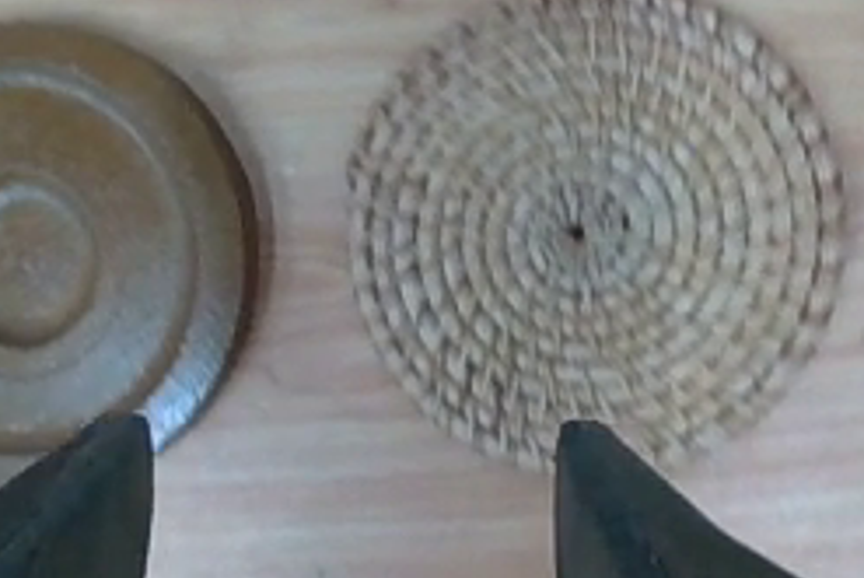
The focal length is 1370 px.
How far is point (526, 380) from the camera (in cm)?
30.2
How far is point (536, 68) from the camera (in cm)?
29.9
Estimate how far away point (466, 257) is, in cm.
30.4
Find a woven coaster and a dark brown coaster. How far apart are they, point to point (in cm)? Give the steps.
Woven coaster: at (599, 187), depth ≈ 29.8 cm
Dark brown coaster: at (33, 246), depth ≈ 31.5 cm
Offset across the image ≈ 12.9 cm
Depth offset = 31.5 - 29.8 = 1.7 cm
Distance = √(offset across the image² + depth offset²) = √(12.9² + 1.7²) = 13.0 cm
